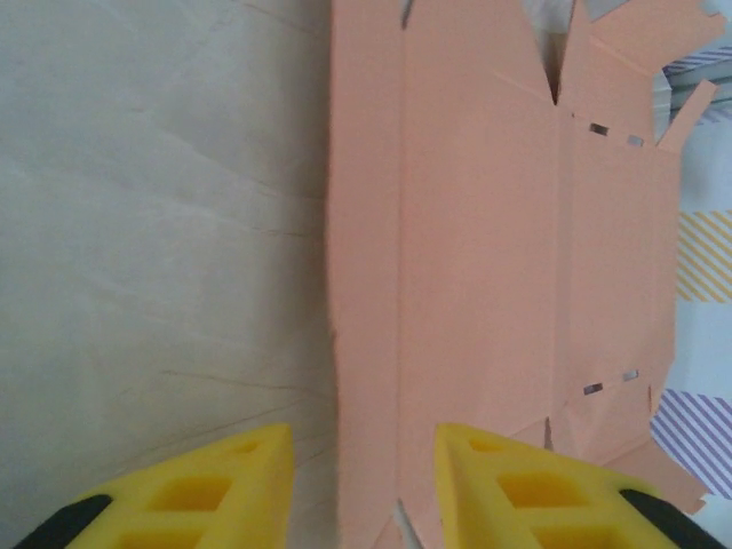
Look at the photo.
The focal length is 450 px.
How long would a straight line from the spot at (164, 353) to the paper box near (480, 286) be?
0.118 metres.
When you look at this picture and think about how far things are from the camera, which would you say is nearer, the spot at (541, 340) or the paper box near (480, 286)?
The paper box near (480, 286).
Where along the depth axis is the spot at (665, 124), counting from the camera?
0.383 metres.
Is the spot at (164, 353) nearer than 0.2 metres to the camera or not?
Yes.
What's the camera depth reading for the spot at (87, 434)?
0.076 metres.
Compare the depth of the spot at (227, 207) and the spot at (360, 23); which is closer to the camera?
The spot at (227, 207).
